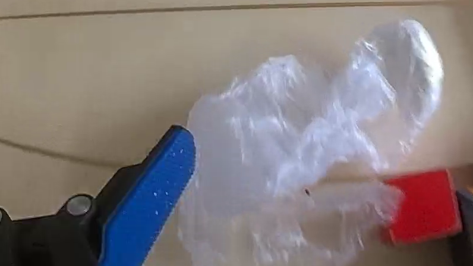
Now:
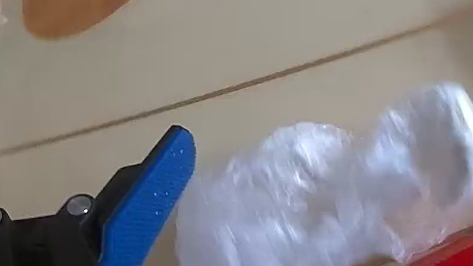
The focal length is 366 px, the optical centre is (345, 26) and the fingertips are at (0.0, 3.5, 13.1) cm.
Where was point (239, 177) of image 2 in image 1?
[241, 90]
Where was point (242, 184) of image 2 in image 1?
[243, 94]
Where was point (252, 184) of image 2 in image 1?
[252, 94]
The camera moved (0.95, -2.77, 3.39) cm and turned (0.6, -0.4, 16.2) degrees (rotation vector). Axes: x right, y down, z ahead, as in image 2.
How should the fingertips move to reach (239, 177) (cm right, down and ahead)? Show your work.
Match in image 1: (241, 90)
Lens distortion: too large to triangulate
Depth by eye: about 14.2 cm
Right of the camera: about -4.5 cm
Down from the camera: about 6.4 cm
From the fingertips = (right, down, depth) - fingertips = (-4.5, 6.4, 14.2) - (0.0, 3.5, 13.1) = (-4.5, 2.9, 1.1) cm
Between the fingers? no
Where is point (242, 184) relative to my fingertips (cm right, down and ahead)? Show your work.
Match in image 1: (243, 94)
Lens distortion: too large to triangulate
Depth by eye: about 14.0 cm
Right of the camera: about -4.4 cm
Down from the camera: about 6.6 cm
From the fingertips = (right, down, depth) - fingertips = (-4.4, 6.6, 14.0) - (0.0, 3.5, 13.1) = (-4.4, 3.1, 0.9) cm
Between the fingers? no
